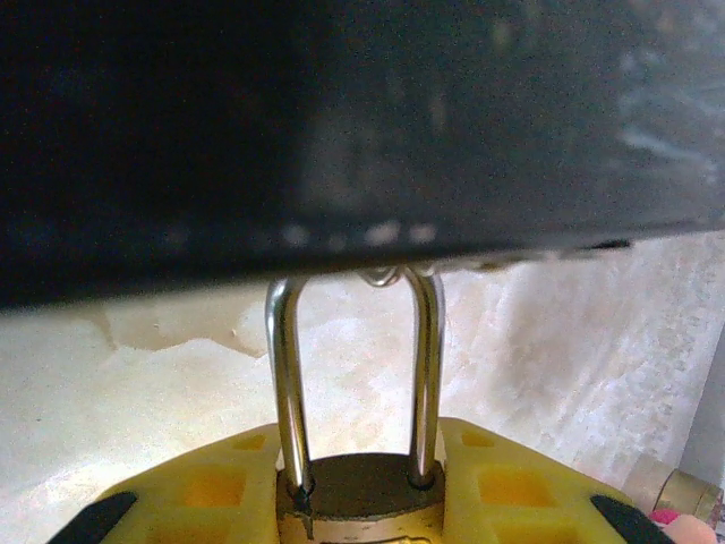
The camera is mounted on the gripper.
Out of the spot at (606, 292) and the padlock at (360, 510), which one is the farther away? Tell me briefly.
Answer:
The spot at (606, 292), by depth.
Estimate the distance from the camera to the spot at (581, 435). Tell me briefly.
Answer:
The depth is 0.277 m.
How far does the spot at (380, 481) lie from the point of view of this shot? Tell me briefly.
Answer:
Roughly 0.077 m.
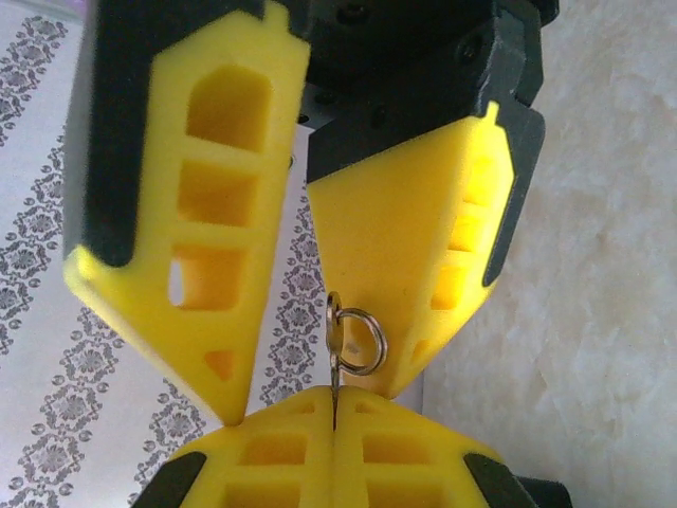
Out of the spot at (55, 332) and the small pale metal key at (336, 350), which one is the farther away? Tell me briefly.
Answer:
The spot at (55, 332), by depth.
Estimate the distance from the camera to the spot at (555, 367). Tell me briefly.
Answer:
The depth is 0.377 m.
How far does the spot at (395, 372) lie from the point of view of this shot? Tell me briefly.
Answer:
Roughly 0.088 m.
